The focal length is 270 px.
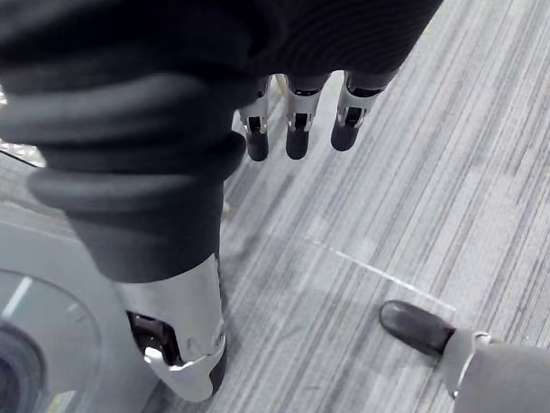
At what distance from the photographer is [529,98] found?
0.569 metres

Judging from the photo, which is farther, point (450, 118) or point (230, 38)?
point (450, 118)

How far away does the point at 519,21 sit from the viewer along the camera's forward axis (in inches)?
24.82

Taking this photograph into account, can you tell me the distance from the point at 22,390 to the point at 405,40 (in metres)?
0.524

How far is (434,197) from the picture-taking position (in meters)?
0.561

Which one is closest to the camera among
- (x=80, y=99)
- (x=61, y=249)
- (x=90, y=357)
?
(x=80, y=99)

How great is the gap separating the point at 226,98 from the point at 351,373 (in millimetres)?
579

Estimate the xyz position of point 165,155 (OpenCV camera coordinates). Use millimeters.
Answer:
(-18, -8, 44)

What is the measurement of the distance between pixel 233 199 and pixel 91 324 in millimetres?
409

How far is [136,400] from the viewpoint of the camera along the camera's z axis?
531 millimetres

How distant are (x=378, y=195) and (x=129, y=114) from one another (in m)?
0.607

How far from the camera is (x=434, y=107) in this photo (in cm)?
62.5

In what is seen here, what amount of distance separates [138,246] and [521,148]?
0.717 meters

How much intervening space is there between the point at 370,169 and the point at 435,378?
16.32 inches

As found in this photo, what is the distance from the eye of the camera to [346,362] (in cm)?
51.0

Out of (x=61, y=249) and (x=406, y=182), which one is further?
(x=406, y=182)

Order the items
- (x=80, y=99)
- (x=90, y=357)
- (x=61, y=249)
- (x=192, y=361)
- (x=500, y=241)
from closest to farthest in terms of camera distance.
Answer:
(x=80, y=99), (x=192, y=361), (x=61, y=249), (x=90, y=357), (x=500, y=241)

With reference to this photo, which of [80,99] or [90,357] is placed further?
[90,357]

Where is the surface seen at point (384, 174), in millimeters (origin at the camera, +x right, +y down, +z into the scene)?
(240, -71, 607)

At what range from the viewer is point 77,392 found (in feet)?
1.309

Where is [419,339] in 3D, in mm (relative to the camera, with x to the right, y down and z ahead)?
(249, 229, 470)

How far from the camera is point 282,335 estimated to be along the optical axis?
556 millimetres

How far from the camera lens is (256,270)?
620mm
